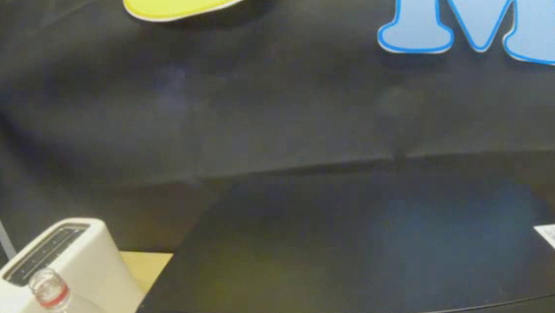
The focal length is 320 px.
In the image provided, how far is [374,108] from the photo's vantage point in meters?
0.432

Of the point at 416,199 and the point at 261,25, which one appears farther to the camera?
the point at 261,25

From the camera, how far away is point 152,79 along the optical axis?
0.461m

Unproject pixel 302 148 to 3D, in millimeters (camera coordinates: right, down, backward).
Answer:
(36, -14, -463)

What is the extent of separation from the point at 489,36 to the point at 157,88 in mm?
511

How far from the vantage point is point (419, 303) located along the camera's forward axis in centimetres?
13.7

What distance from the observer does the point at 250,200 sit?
0.315m

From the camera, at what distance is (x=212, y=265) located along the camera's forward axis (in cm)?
21.0

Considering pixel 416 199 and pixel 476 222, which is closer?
pixel 476 222

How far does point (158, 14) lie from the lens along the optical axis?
42.2 cm

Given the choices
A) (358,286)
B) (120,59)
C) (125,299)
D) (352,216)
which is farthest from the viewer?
(120,59)

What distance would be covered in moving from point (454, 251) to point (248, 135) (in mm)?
353

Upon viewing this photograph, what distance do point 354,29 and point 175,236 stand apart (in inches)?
19.91

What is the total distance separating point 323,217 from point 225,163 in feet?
0.873

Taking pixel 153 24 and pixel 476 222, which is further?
pixel 153 24

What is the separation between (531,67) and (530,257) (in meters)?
0.400

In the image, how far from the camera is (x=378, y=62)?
41.2 cm

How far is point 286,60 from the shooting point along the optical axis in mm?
429

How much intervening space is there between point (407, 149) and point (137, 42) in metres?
0.469

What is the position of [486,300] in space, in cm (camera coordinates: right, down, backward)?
(10.9, 8.7, -12.4)

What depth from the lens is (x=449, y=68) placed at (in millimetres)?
394

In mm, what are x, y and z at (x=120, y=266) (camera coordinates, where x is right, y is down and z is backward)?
(-241, 165, -396)

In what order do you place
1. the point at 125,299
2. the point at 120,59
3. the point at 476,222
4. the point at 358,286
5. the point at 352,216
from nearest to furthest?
the point at 358,286
the point at 476,222
the point at 352,216
the point at 125,299
the point at 120,59
